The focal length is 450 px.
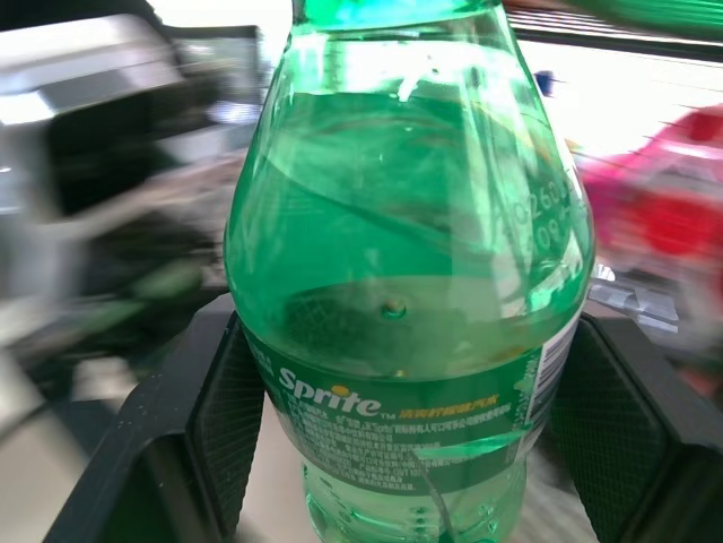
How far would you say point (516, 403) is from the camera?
0.06m

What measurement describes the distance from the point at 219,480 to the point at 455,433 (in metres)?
0.03

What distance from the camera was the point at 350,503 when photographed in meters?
0.08

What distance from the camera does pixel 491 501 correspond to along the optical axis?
0.262ft

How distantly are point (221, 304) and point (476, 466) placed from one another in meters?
0.05

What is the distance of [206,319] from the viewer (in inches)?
2.89

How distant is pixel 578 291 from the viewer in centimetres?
6.2

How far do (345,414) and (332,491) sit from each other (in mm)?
24

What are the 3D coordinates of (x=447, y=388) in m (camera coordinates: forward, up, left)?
(0.059, -0.016, -0.012)

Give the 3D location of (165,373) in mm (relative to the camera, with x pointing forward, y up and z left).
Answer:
(63, -15, 27)

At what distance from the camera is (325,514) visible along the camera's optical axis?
0.09 metres

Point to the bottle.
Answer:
[406, 283]

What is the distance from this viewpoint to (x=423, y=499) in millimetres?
72

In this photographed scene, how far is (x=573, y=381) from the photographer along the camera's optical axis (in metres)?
0.07

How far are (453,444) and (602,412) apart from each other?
24mm
